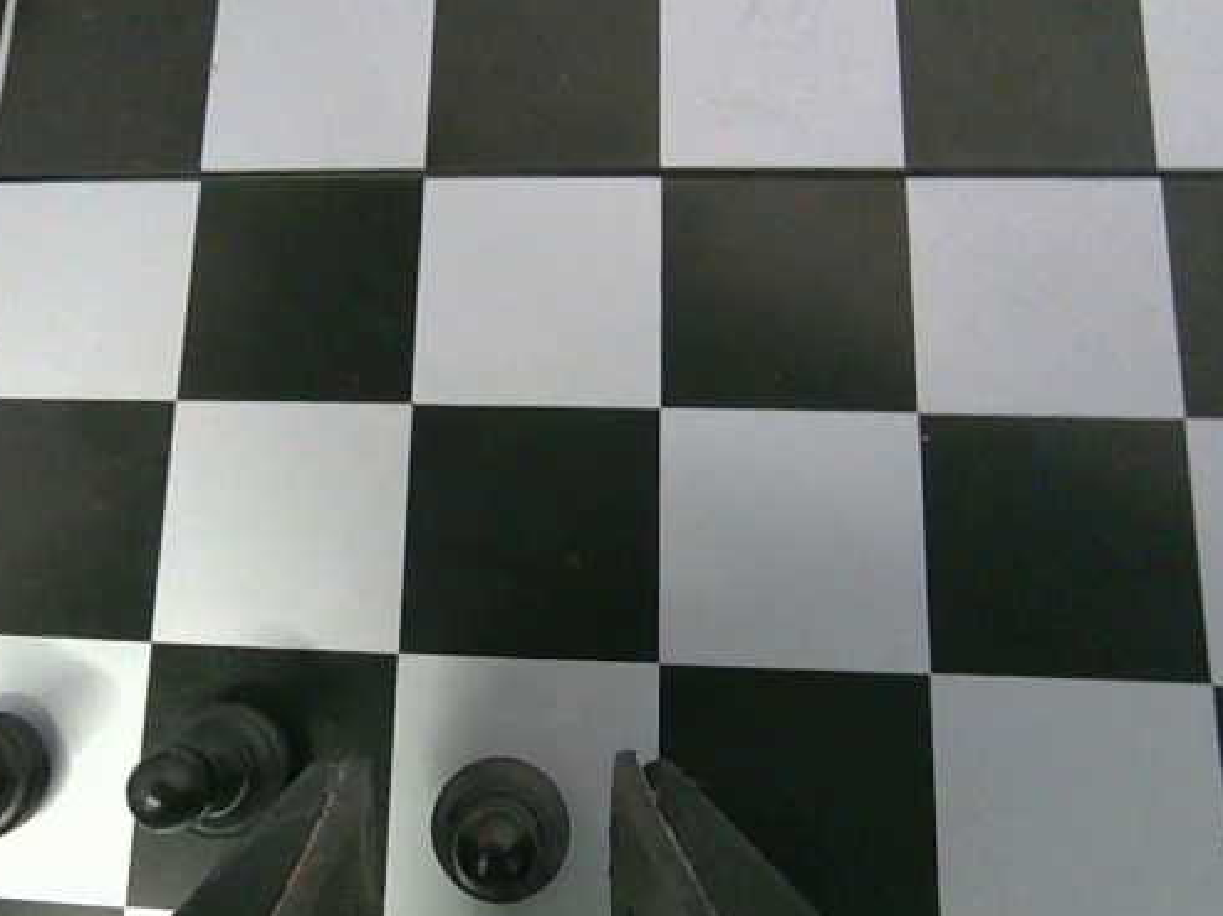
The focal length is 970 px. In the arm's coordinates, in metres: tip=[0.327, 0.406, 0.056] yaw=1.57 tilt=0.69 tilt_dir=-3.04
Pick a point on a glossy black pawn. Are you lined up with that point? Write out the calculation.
Glossy black pawn: at (503, 823)
Where the gripper would land, going straight down: (495, 810)
Gap right in the image ≈ 0.001 m
Gap up in the image ≈ -0.001 m
Image right, in the arm's axes = (cos(yaw), sin(yaw)) = (cos(1.57), sin(1.57)) = (0.001, 1.000)
Image up, in the arm's axes = (-sin(yaw), cos(yaw)) = (-1.000, 0.001)
Move = gap right × image right + gap up × image up = 0.001 × (0.001, 1.000) + (-0.001) × (-1.000, 0.001) = (0.001, 0.001) m
Goal = tip + move = (0.327, 0.406) + (0.001, 0.001) = (0.328, 0.407) m
Distance to move = √(0.001² + 0.001²) = 0.001 m
Lined up (within 0.02 m)? 0.001 < 0.02, so yes
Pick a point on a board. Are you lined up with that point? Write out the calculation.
Board: at (558, 323)
Where the gripper would land, going straight down: (495, 810)
Gap right in the image ≈ 0.008 m
Gap up in the image ≈ 0.059 m
Image right, in the arm's axes = (cos(yaw), sin(yaw)) = (cos(1.57), sin(1.57)) = (0.001, 1.000)
Image up, in the arm's axes = (-sin(yaw), cos(yaw)) = (-1.000, 0.001)
Move = gap right × image right + gap up × image up = 0.008 × (0.001, 1.000) + 0.059 × (-1.000, 0.001) = (-0.059, 0.008) m
Goal = tip + move = (0.327, 0.406) + (-0.059, 0.008) = (0.268, 0.414) m
Distance to move = √((-0.059)² + 0.008²) = 0.060 m
Lined up (within 0.02 m)? 0.060 ≥ 0.02, so no
